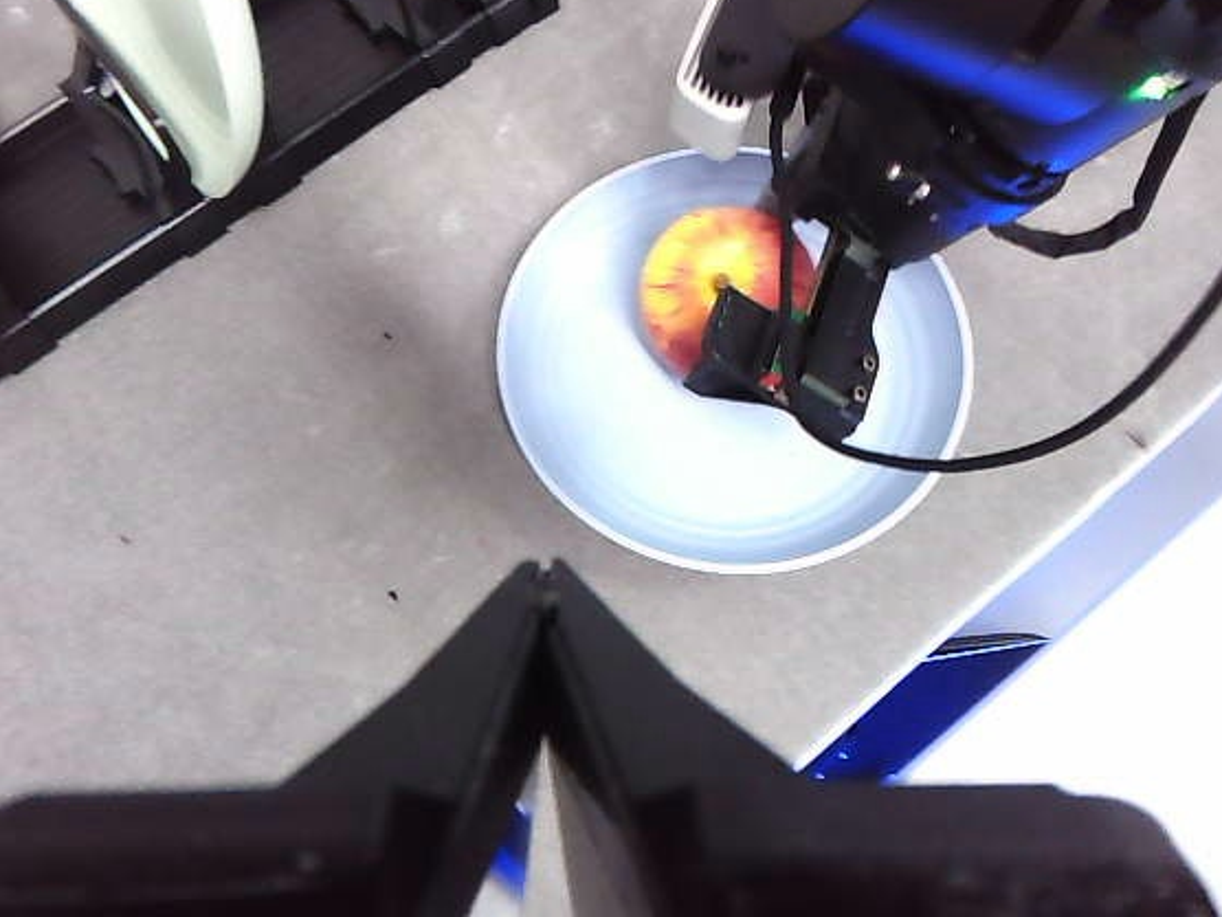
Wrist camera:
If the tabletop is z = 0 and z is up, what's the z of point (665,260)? Its height is 4.8 cm.
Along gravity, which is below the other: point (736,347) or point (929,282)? Point (929,282) is lower.
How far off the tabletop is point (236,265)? It's 0.0 cm up.
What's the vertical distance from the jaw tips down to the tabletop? I'd estimate 29.3 cm.
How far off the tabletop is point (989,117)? Its height is 20.5 cm.
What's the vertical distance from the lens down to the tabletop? The camera is at 41.8 cm.
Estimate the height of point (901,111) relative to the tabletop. It's 19.4 cm up.
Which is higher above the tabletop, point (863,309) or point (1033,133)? It's point (1033,133).
